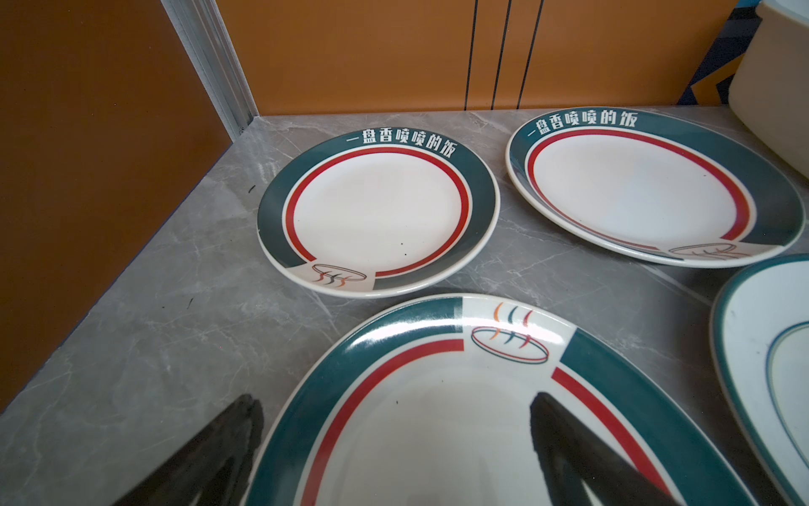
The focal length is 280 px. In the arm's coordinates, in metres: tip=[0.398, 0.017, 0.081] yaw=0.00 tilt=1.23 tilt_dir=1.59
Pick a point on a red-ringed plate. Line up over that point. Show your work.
Red-ringed plate: at (437, 442)
Where the gripper would land: (399, 455)
Gap right in the picture ≈ 0.020 m
Gap up in the picture ≈ 0.005 m
Picture right, in the arm's axes = (cos(yaw), sin(yaw)) = (cos(0.00), sin(0.00)) = (1.000, 0.000)
Picture up, in the arm's axes = (-sin(yaw), cos(yaw)) = (0.000, 1.000)
Move = gap right × picture right + gap up × picture up = 0.020 × (1.000, 0.000) + 0.005 × (0.000, 1.000) = (0.020, 0.005) m
Goal = tip + move = (0.398, 0.017) + (0.020, 0.005) = (0.418, 0.022) m
Length of the move = √(0.020² + 0.005²) = 0.021 m
Lined up to begin with (within 0.02 m)? 0.021 ≥ 0.02, so no
